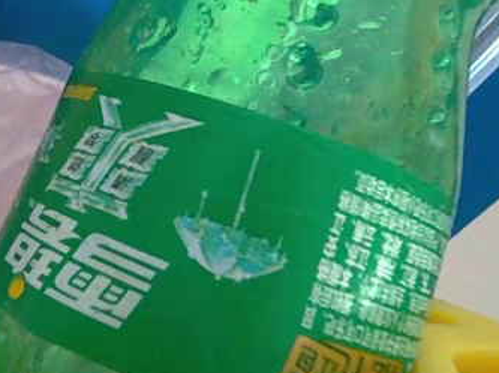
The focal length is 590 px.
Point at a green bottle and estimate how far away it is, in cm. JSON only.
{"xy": [210, 273], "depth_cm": 6.2}
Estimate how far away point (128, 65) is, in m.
0.073
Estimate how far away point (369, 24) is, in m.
0.070
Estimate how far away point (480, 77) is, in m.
0.618
